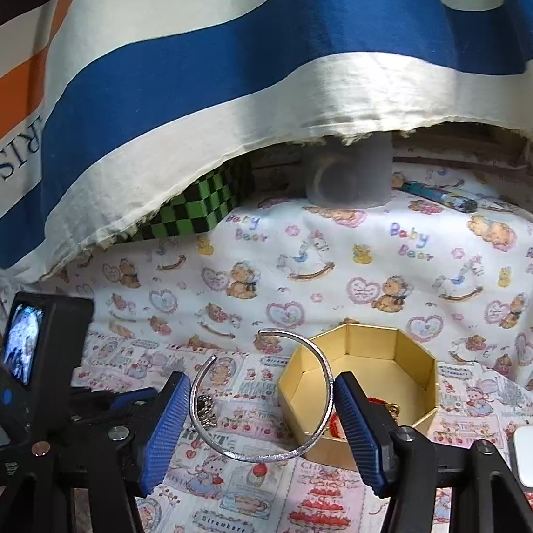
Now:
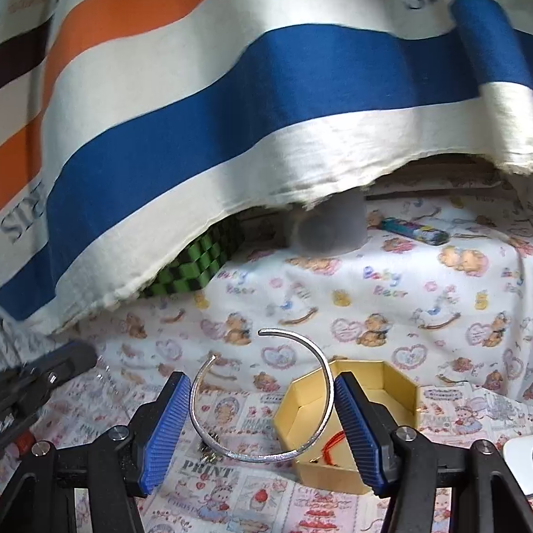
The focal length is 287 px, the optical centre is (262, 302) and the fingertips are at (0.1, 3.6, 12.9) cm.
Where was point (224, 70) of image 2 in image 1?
[259, 1]
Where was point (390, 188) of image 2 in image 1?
[414, 153]
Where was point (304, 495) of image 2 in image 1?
[308, 471]
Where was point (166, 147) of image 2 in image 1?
[186, 72]
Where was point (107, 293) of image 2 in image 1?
[101, 226]
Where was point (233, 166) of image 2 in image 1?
[259, 99]
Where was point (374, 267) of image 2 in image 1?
[402, 224]
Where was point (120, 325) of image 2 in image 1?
[112, 272]
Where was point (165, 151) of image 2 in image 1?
[184, 76]
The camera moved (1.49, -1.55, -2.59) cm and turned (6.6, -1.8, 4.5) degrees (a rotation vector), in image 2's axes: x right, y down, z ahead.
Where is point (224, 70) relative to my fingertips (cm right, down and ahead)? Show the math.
Same point in image 1: (259, 1)
Lens distortion: significant, but it mostly cancels in the depth
Corrected for the turn = (259, 1) rotated by (-6.6, 1.8, -4.5) degrees = (248, 64)
Parallax in x = 248 − 224 = 24 px
Pixels from centre = 248 − 262 = -14 px
Depth = (focal length × move right − pixels from centre × move ahead) ÷ parallax = (287 × 1.49 − (-14) × (-2.59)) ÷ 24 = (427.63 − 36.26) ÷ 24 = 391.37 ÷ 24 = 16.3 cm
Right of the camera ≈ -2.9 cm
Down from the camera ≈ -17.5 cm
From the fingertips = (right, down, depth) − fingertips = (-2.9, -17.5, 16.3) − (0.1, 3.6, 12.9) = (-3.0, -21.1, 3.4) cm
If I closed now, would that point be between the fingertips? no
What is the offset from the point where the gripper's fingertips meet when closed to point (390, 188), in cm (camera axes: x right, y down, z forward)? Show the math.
Same point in image 1: (414, 153)
Lens distortion: too large to triangulate
Depth by eye ≈ 28.4 cm
Right of the camera ≈ 14.5 cm
Down from the camera ≈ -12.9 cm
From the fingertips = (right, down, depth) − fingertips = (14.5, -12.9, 28.4) − (0.1, 3.6, 12.9) = (14.4, -16.5, 15.5) cm
If I closed now, would that point be between the fingertips? no
